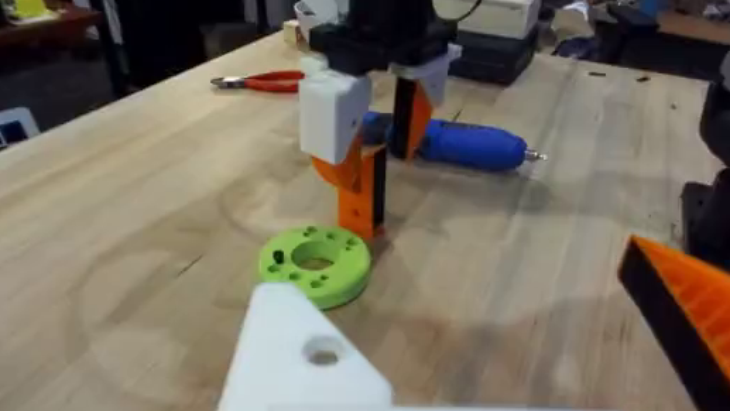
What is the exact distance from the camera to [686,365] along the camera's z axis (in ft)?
0.57

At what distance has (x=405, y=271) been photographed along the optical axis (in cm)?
42.7

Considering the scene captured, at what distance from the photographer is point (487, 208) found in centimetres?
50.7

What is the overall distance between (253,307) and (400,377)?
21.7 centimetres

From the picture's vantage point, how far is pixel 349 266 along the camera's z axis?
40.1 centimetres

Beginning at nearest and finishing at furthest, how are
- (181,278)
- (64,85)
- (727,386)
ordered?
1. (727,386)
2. (181,278)
3. (64,85)

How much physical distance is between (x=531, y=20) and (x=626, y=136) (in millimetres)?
269

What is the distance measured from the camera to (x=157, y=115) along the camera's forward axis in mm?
674

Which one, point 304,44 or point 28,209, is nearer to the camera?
point 28,209

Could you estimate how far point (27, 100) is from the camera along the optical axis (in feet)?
9.61

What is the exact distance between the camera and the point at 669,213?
0.50 meters

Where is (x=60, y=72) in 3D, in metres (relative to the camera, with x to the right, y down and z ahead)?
(-1.896, -0.824, 3.324)

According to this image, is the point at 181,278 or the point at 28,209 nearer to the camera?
the point at 181,278

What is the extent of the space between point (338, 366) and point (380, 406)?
0.01 meters

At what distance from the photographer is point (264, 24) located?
2.78 m

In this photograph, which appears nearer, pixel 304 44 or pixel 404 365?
pixel 404 365

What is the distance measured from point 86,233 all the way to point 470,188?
36.7 centimetres

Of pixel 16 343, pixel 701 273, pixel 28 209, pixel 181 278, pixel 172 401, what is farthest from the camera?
pixel 28 209

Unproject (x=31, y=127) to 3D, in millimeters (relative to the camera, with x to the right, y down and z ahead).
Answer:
(-897, -208, 1436)

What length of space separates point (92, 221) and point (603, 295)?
45.2 cm

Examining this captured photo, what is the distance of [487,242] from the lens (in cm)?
46.1

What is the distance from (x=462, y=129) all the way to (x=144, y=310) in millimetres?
359

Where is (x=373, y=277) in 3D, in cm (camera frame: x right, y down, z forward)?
(0.7, 5.9, 42.2)
